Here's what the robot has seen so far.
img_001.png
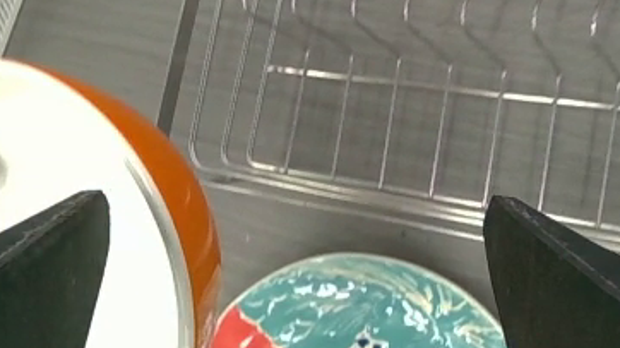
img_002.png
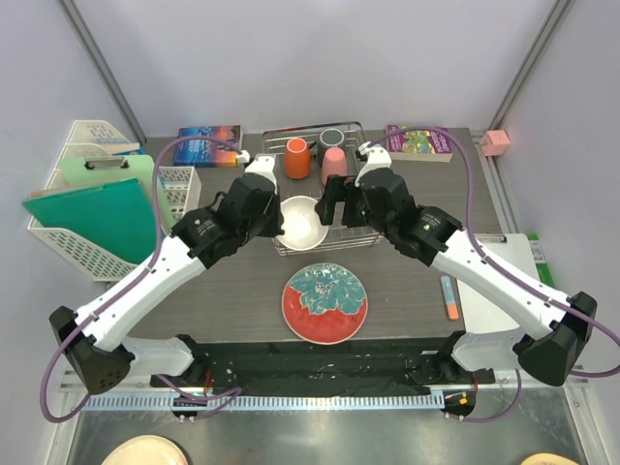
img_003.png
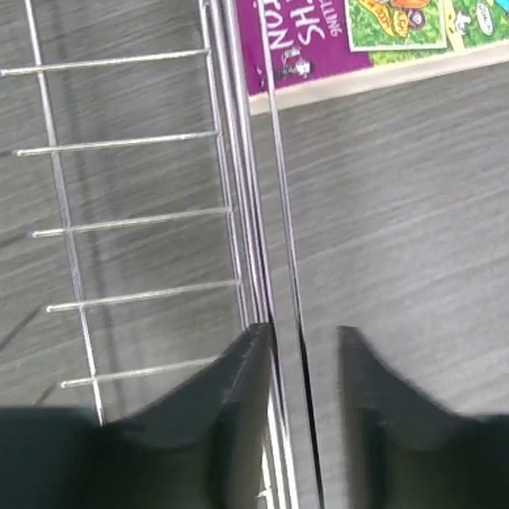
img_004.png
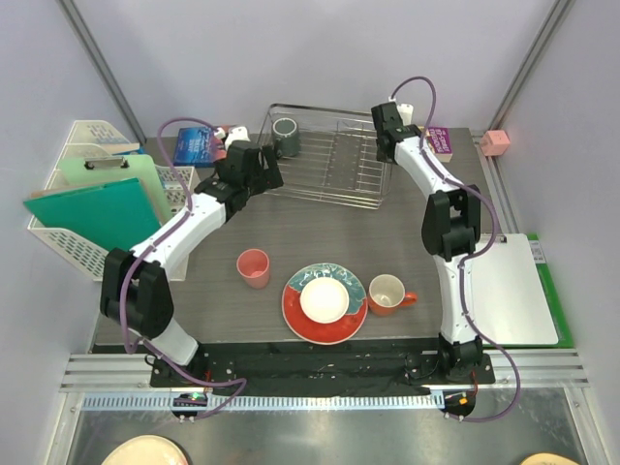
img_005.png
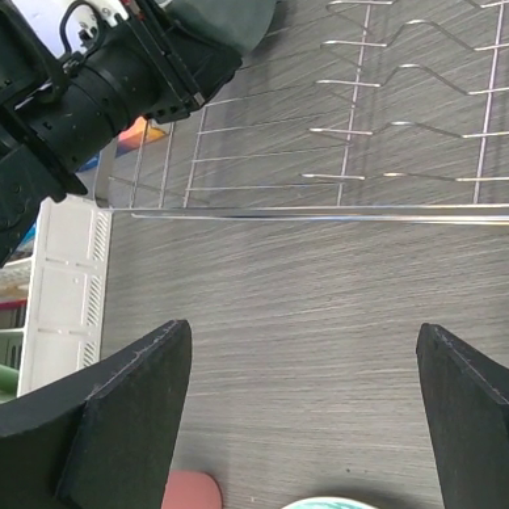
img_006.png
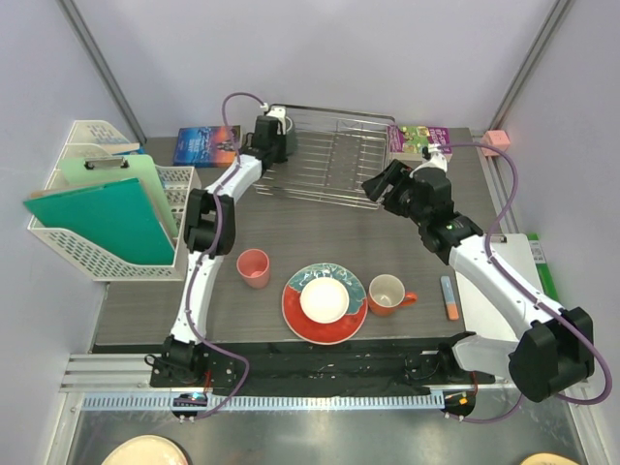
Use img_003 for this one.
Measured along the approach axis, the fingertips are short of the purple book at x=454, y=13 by 12.5 cm.
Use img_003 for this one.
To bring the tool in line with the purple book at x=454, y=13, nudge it right.
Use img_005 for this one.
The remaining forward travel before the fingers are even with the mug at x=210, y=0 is 36.1 cm.
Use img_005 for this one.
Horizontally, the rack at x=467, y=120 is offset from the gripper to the right.
